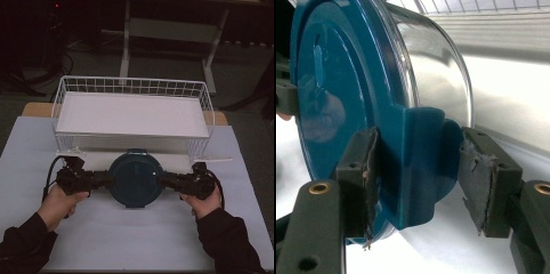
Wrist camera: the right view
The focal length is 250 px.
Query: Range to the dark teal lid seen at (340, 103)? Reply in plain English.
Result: About 134 millimetres from the camera.
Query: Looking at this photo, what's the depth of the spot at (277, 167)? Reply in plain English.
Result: I'd estimate 374 millimetres.
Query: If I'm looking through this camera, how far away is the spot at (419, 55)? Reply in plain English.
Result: I'd estimate 110 millimetres.
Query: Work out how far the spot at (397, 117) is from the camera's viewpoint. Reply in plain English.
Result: Roughly 84 millimetres from the viewpoint.
